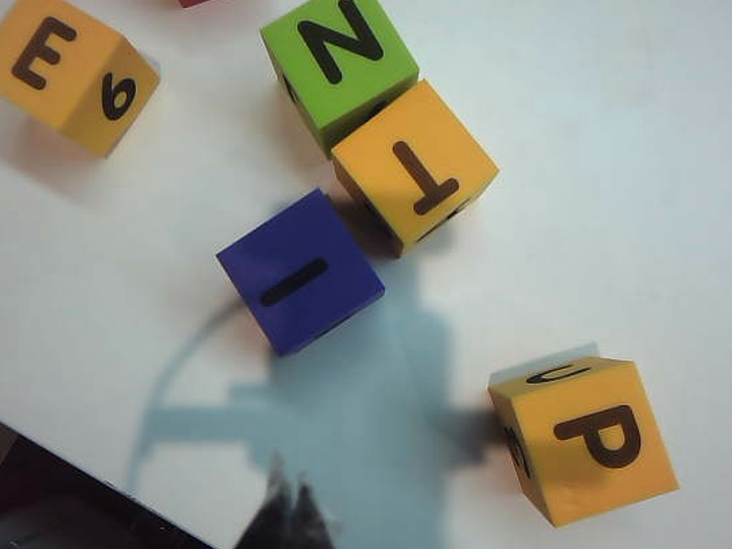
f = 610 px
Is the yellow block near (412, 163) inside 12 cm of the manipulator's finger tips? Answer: Nope.
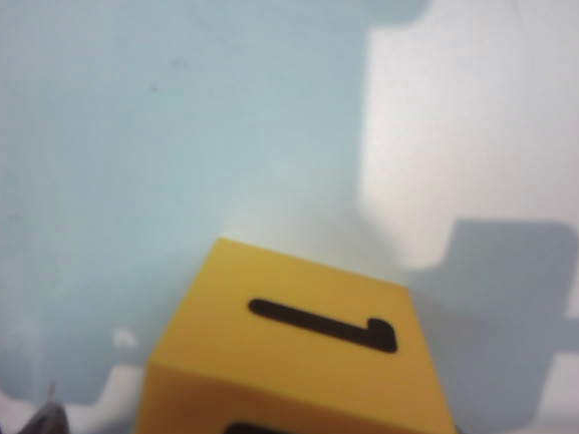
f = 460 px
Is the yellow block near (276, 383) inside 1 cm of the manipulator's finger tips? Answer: Nope.
